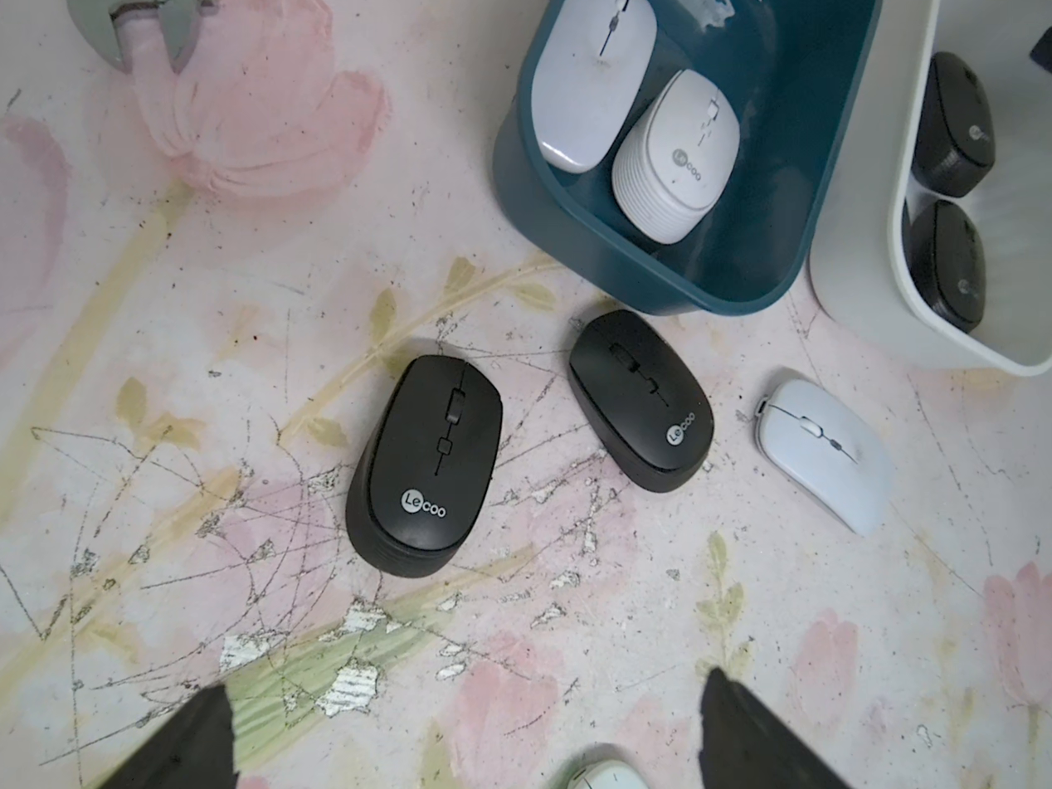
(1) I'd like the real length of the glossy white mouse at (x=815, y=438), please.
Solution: Approximately 10.0 centimeters
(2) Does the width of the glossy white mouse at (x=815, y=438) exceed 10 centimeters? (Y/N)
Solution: N
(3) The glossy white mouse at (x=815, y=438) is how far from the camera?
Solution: Approximately 33.0 centimeters
